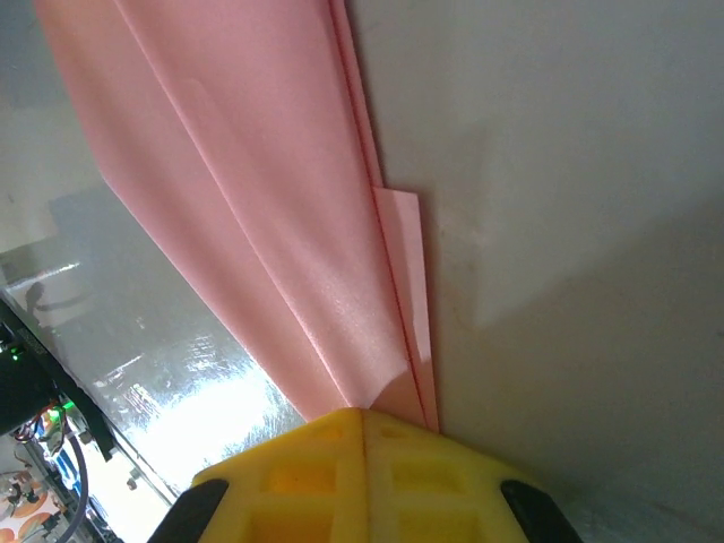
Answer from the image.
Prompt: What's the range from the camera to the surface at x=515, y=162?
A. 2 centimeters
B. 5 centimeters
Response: B. 5 centimeters

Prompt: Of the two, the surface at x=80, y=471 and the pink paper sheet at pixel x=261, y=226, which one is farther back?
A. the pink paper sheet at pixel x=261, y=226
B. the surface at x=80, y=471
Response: B. the surface at x=80, y=471

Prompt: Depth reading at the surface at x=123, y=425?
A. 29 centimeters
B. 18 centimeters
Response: A. 29 centimeters

